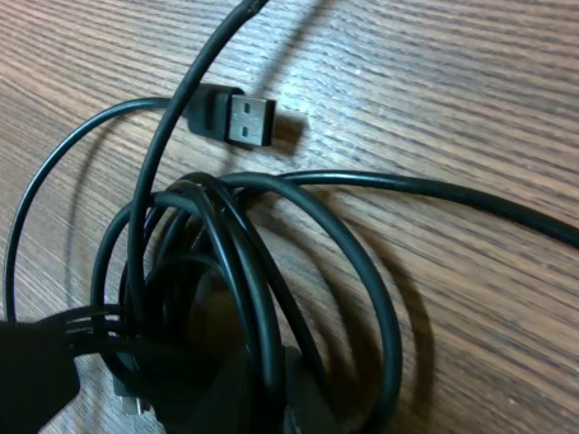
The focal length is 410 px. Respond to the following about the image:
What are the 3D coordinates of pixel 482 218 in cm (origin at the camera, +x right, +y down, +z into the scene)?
(4.1, 0.0, 9.0)

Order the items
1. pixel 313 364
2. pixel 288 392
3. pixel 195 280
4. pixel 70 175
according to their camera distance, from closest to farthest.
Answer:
1. pixel 288 392
2. pixel 313 364
3. pixel 195 280
4. pixel 70 175

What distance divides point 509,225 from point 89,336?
0.102 metres

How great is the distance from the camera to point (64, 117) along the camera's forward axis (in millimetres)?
158

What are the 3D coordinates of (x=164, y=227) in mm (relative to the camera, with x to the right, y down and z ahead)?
(-39, 3, 128)

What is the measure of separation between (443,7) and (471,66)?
1.6cm

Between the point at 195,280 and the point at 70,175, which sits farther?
the point at 70,175

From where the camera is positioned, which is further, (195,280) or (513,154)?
(195,280)

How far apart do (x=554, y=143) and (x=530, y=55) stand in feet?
0.063

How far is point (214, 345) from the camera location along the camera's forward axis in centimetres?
11.8

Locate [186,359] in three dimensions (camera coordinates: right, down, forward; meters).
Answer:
(-0.027, 0.038, 0.108)

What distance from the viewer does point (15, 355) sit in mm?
77

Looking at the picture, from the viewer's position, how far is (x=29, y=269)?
0.541ft

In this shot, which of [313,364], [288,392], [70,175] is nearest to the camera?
[288,392]

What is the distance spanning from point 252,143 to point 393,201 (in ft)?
0.126

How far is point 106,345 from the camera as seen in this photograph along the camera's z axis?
102mm

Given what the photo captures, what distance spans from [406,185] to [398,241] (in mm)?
13

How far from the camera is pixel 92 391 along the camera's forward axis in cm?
14.5

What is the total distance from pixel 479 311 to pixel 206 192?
6.6 cm

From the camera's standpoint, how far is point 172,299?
11.6 centimetres

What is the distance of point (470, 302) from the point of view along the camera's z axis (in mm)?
90

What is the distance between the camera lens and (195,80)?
10.9cm
